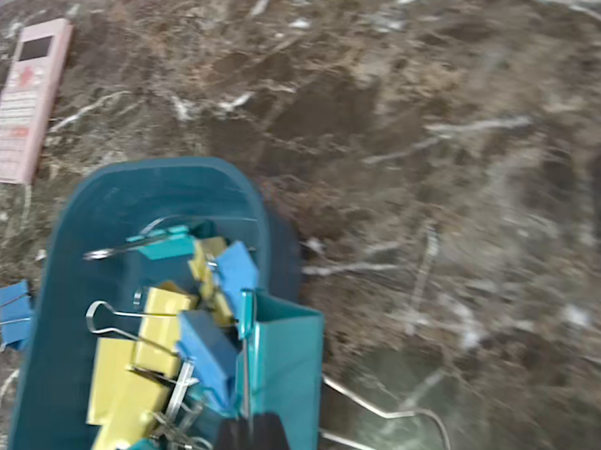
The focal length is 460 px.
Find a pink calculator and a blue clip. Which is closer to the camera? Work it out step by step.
Pink calculator: pixel (23, 111), depth ≈ 45.6 cm
Blue clip: pixel (9, 297), depth ≈ 39.1 cm
Depths: 39.1 < 45.6
Answer: blue clip
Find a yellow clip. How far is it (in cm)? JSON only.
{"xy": [113, 357], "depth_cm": 30.2}
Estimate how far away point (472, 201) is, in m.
0.227
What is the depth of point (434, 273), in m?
0.228
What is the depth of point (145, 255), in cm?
33.2
